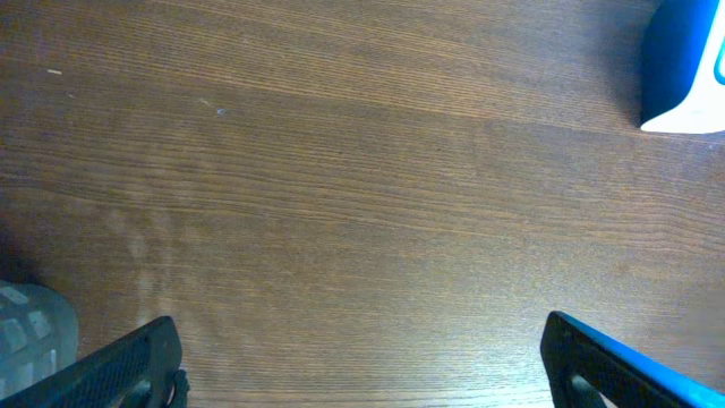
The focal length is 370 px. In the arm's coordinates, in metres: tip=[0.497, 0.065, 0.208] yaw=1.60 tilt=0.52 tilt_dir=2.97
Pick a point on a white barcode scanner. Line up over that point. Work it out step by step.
White barcode scanner: at (683, 50)
Where the gripper would land: (333, 257)
Error right in the picture ≈ 0.284 m
Error up in the picture ≈ 0.174 m
Picture right, in the arm's axes = (cos(yaw), sin(yaw)) = (cos(1.60), sin(1.60)) = (-0.029, 1.000)
Picture up, in the arm's axes = (-sin(yaw), cos(yaw)) = (-1.000, -0.029)
Move = error right × picture right + error up × picture up = 0.284 × (-0.029, 1.000) + 0.174 × (-1.000, -0.029) = (-0.182, 0.279) m
Target = tip + move = (0.497, 0.065) + (-0.182, 0.279) = (0.315, 0.344) m
Distance to move = √((-0.182)² + 0.279²) = 0.333 m
Lined up to begin with (within 0.02 m)? 0.333 ≥ 0.02, so no
